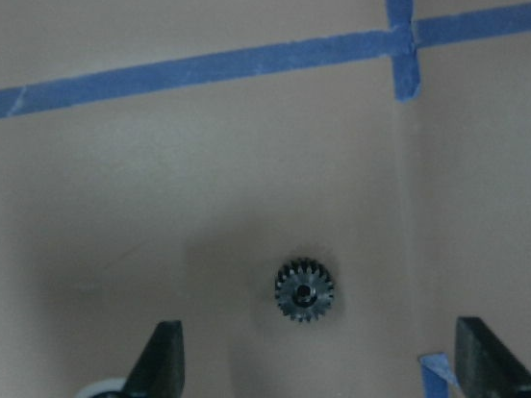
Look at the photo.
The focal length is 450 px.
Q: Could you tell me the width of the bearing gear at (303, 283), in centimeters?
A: about 2.2 centimeters
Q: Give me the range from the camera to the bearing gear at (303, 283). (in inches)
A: about 6.5 inches
